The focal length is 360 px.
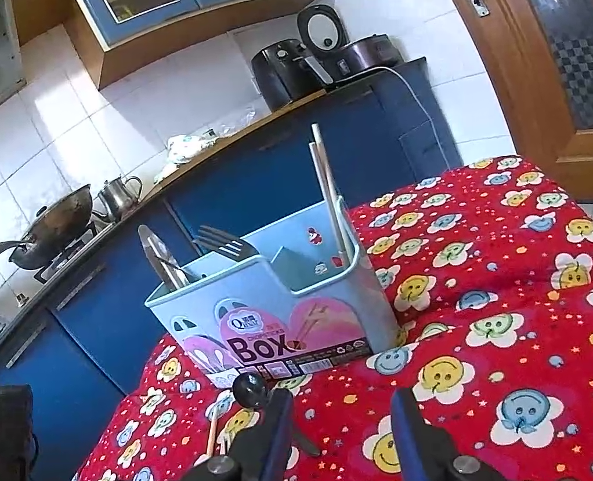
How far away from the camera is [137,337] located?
0.774 metres

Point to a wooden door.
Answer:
(571, 22)

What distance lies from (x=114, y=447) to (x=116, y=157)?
1145mm

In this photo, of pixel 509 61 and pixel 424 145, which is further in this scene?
pixel 424 145

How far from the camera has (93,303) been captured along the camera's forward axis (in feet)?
2.364

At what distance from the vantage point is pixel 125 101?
1225 millimetres

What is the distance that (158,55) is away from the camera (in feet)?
4.075

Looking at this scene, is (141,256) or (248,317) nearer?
(248,317)

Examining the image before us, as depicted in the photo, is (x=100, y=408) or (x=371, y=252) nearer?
(x=371, y=252)

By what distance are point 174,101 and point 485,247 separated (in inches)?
54.38

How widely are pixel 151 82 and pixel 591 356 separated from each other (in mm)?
1553

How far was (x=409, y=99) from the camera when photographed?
1.337m

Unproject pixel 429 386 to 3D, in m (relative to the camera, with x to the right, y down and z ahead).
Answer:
(0.079, 0.086, 0.189)

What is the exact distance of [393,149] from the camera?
1278 millimetres

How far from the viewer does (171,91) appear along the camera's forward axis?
52.19 inches

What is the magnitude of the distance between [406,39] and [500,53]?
0.438 m

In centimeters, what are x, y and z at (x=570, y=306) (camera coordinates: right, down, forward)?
(17.3, 3.4, 17.4)

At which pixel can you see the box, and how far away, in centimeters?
(276, 305), 24.9 centimeters

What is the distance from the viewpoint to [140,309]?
2.571ft
